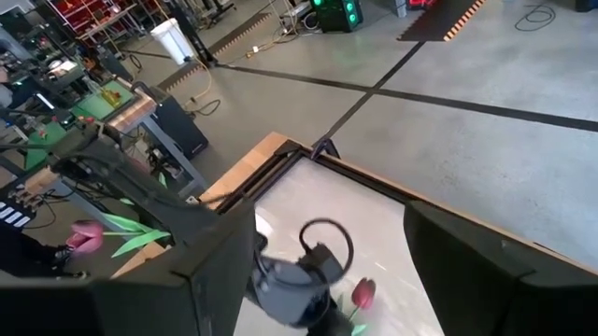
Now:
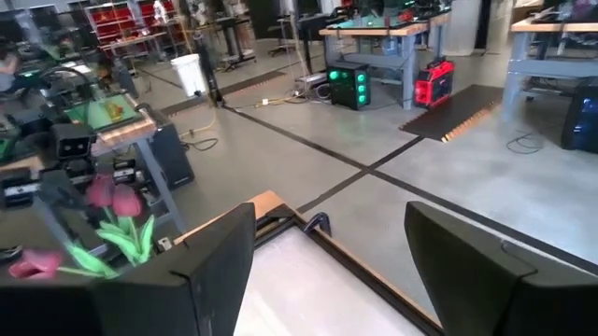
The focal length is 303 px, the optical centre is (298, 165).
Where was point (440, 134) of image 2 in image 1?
[442, 34]
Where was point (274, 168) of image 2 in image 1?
[281, 113]
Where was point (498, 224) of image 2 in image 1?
[514, 111]
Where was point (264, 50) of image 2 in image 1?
out of view
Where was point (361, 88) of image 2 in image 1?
[349, 6]
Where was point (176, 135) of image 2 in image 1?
[178, 107]
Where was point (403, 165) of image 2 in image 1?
[408, 77]
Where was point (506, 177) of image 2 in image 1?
[518, 61]
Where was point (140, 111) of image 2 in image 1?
[136, 91]
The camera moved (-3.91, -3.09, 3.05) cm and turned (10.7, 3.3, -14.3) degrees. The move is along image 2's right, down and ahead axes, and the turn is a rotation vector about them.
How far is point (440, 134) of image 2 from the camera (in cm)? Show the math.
Same point in image 1: (442, 34)
Lens distortion: small
Without the rotation = (442, 34) rotated by (-10.7, -3.3, 14.3) degrees = (434, 132)
Disparity in x = 434 - 440 = -6 px, too small to triangulate
Estimated depth ≈ 269.8 cm
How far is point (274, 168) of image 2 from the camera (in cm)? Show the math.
Same point in image 1: (281, 113)
Lens distortion: small
Without the rotation = (281, 113) rotated by (-10.7, -3.3, 14.3) degrees = (270, 165)
Disparity in x = 270 - 274 = -4 px, too small to triangulate
Estimated depth ≈ 269.9 cm
